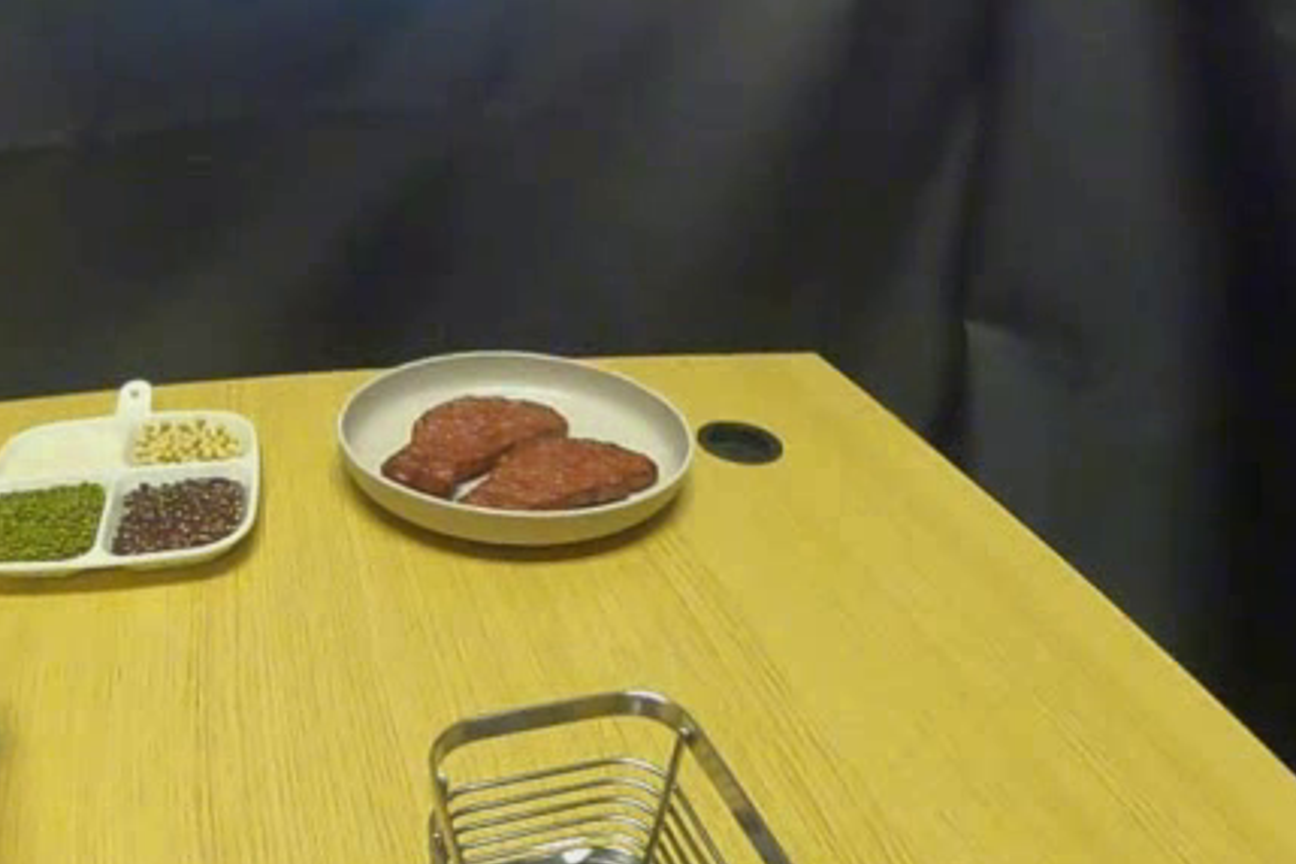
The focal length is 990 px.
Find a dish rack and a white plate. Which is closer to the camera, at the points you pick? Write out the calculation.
Dish rack: pixel (605, 847), depth: about 29.3 cm
White plate: pixel (605, 409), depth: about 56.5 cm
Comparison: 29.3 < 56.5
Closer: dish rack
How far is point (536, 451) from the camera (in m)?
0.507
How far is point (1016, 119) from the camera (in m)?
0.811
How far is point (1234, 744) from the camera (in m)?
0.383
